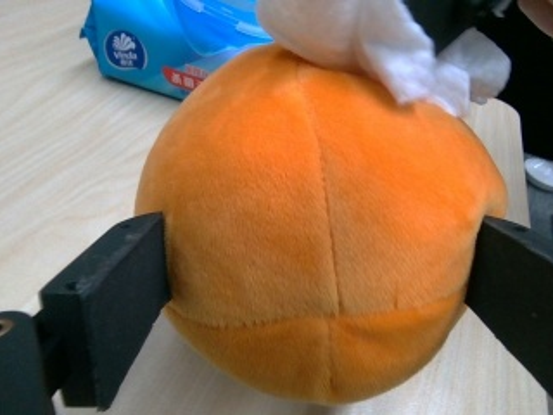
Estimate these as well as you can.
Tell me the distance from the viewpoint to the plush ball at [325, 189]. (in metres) Maybe 0.073 metres.
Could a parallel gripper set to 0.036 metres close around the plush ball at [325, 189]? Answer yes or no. No
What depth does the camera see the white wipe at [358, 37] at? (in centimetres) Looks like 9.0 centimetres.
